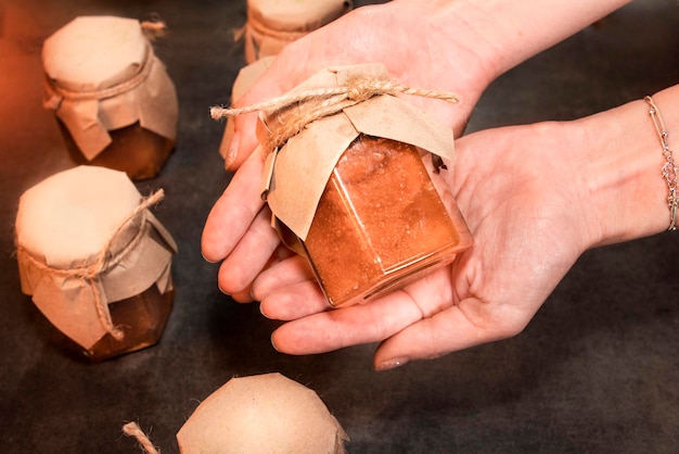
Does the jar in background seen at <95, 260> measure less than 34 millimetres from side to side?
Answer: no
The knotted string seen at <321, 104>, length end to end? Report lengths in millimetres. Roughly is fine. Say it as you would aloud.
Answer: ninety-six millimetres
